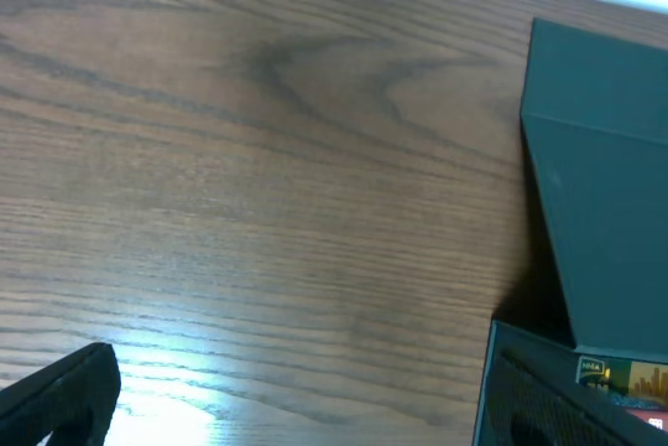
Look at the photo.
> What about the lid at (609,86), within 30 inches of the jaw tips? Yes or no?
Yes.
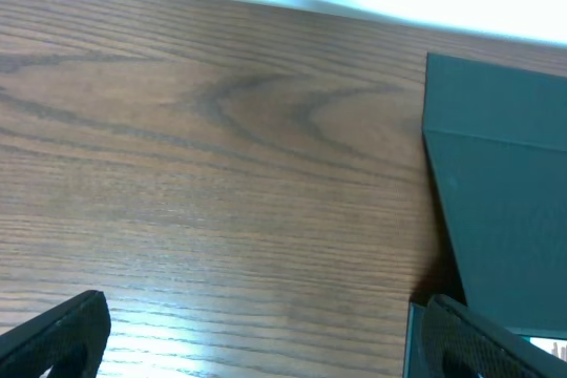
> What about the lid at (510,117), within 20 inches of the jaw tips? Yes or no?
Yes.
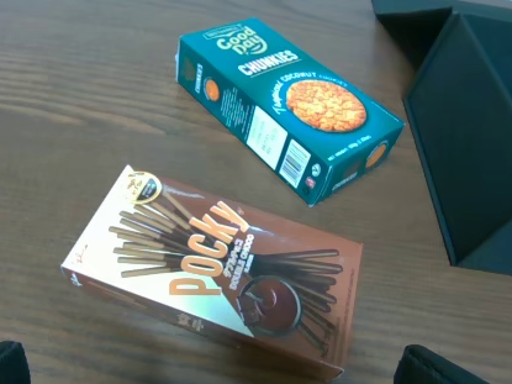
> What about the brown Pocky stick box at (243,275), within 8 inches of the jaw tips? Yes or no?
Yes.
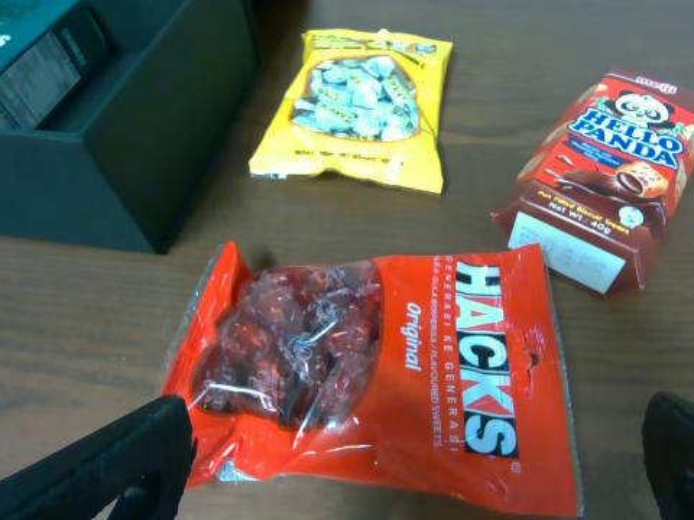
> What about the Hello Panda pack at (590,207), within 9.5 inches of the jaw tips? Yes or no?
Yes.
